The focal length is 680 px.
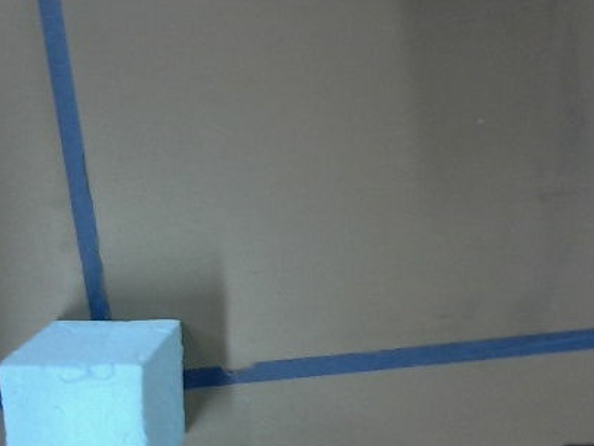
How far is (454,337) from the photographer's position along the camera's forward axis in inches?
12.24

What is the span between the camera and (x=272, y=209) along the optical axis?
30.6 centimetres

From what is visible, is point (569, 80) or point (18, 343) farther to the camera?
point (18, 343)

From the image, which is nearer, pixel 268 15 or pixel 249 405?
pixel 268 15

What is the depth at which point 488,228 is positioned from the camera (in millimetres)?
301

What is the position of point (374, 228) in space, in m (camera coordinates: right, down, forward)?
(0.035, 0.002, 0.304)

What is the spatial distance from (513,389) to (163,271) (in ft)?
0.560

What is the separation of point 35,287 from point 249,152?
121 millimetres

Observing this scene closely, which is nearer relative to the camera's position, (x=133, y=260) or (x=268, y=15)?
(x=268, y=15)

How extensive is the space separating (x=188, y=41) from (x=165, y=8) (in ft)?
0.056

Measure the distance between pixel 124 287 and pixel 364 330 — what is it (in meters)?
0.114

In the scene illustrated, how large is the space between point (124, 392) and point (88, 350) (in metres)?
0.029

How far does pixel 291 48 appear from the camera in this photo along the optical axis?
0.293 metres

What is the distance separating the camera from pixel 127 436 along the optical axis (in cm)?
26.2

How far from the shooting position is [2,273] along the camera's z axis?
12.58 inches

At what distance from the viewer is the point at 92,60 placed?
29.9 cm

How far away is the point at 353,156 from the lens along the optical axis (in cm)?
30.0

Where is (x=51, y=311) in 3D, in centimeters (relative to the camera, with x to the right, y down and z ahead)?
(-11.6, 4.2, 32.2)

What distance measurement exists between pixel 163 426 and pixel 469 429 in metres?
0.141

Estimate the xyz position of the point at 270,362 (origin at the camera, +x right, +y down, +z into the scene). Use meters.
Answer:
(-0.013, 0.065, 0.319)

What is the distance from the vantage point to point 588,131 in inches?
11.47
